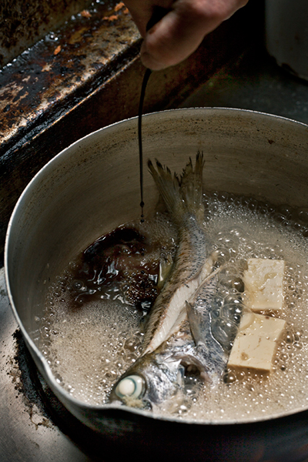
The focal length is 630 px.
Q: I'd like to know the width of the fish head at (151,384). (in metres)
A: 0.049 metres.
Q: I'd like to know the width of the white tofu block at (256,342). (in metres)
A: 0.031 metres.
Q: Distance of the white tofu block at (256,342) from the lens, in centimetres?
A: 47.0 centimetres.
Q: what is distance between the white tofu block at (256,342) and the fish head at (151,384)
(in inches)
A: 3.6 inches.
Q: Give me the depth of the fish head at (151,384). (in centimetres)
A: 42.6 centimetres.
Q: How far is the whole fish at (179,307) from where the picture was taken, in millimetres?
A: 499 millimetres.
